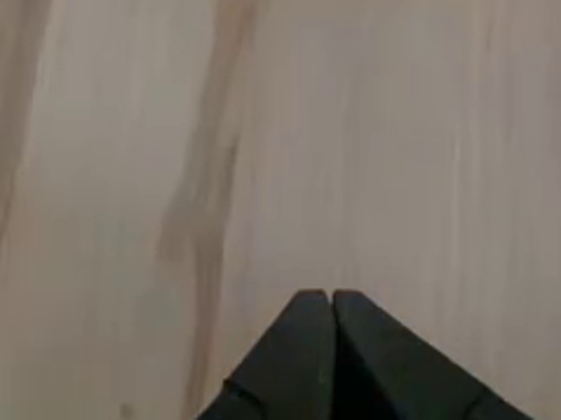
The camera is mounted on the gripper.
Depth reading at the spot at 294,127? Answer in m. 0.165 metres.
What's the depth of the spot at 332,385 in this frame? Answer in m. 0.078 metres.
Which of the spot at 238,402 or the spot at 555,364 is the shorter distance from the camera? The spot at 238,402.
is the spot at 355,315 closer than 0.07 metres to the camera
Write 1 for yes and 0 for no. 0
